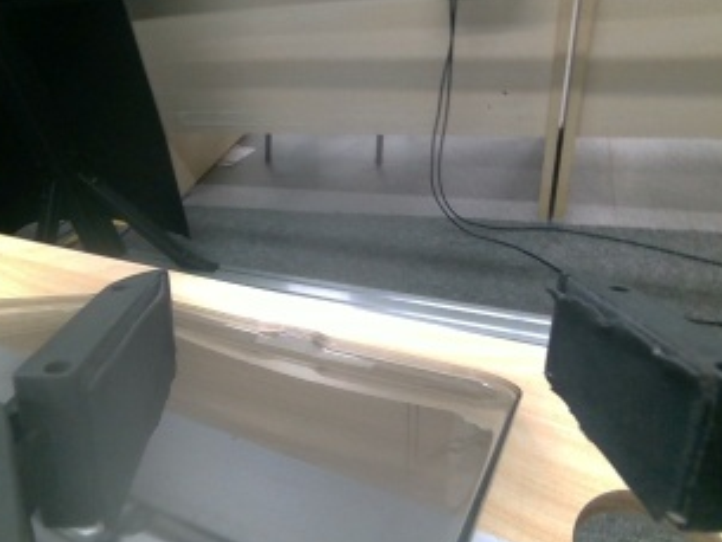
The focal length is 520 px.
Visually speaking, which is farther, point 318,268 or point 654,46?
point 318,268

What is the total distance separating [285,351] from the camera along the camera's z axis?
0.903 feet

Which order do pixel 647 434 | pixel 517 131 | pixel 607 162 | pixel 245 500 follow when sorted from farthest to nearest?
pixel 607 162 → pixel 517 131 → pixel 245 500 → pixel 647 434

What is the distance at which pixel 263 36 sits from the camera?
1.252 m

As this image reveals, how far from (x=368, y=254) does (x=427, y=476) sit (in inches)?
46.58

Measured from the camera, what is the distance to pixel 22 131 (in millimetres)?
1173

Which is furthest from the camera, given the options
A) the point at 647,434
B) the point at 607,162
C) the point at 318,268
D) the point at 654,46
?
the point at 607,162

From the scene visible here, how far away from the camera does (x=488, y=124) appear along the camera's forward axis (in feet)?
4.030

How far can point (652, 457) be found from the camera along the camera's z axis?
0.075m

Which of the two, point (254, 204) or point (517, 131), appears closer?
point (517, 131)

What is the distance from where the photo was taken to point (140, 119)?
1133mm

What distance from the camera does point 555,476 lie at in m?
0.207

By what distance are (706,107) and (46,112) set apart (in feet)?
4.789

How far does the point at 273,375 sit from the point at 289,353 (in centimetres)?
2.0

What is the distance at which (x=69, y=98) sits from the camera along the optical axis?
1.163 metres

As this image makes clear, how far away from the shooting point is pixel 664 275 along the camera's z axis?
1.199 meters

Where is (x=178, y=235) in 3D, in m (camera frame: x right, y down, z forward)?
(-0.504, -0.098, 1.378)

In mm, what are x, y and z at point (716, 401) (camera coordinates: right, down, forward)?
(42, 15, 65)

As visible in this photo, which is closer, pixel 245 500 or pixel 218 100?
pixel 245 500

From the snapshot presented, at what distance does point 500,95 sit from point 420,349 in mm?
1045

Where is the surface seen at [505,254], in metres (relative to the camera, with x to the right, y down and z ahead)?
(0.352, -0.041, 1.306)

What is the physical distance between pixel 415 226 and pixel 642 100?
0.590 meters

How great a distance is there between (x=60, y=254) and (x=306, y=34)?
1.015 metres
